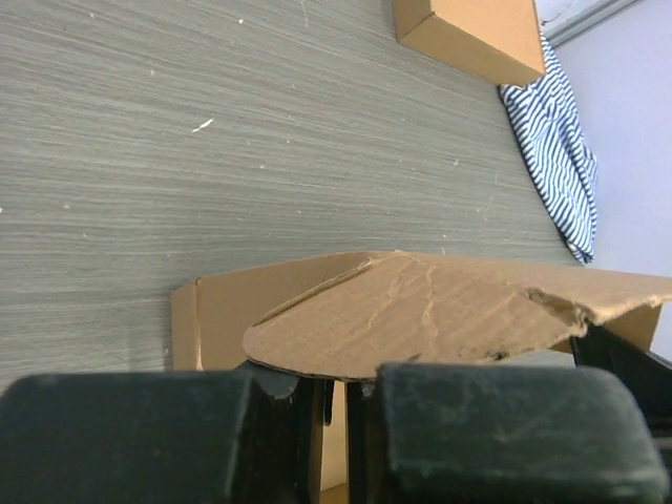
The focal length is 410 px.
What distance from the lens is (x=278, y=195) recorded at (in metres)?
0.38

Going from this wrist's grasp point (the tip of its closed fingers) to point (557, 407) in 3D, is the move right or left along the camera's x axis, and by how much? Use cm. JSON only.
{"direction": "right", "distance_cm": 2.0}

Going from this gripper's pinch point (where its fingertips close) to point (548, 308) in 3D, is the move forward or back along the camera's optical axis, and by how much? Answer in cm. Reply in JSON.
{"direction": "back", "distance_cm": 6.7}

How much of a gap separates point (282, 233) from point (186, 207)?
3.48 inches

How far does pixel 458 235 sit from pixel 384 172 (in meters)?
0.14

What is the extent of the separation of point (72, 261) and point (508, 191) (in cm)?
56.5

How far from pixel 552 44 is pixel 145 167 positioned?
85.4 cm

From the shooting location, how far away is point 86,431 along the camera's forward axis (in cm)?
3.2

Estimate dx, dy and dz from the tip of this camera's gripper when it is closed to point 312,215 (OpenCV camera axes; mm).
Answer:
(-21, -54, 252)

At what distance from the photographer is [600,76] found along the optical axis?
2.524 ft

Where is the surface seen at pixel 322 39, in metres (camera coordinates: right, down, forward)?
(-0.015, -0.237, 0.451)

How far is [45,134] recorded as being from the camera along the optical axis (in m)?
0.28

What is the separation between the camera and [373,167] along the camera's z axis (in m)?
0.46

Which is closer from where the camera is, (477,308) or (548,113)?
(477,308)

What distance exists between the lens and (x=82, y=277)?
28.0 centimetres

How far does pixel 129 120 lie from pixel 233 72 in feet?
0.36

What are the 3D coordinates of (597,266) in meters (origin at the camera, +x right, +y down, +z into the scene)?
(0.493, 0.023, 0.769)

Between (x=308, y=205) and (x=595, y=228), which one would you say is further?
(x=595, y=228)

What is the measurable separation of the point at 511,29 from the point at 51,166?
603 mm

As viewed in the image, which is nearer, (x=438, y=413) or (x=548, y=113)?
(x=438, y=413)

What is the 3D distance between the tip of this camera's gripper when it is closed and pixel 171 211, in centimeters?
22.2

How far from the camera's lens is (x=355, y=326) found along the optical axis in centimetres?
9.4

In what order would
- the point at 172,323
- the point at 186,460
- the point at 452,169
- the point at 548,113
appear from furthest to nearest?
the point at 548,113 → the point at 452,169 → the point at 172,323 → the point at 186,460

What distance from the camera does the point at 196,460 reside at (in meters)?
0.03

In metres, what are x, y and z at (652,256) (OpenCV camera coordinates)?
(0.545, 0.005, 0.700)

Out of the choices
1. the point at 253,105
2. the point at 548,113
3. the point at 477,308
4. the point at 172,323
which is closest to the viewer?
the point at 477,308

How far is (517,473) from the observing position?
3.0 centimetres
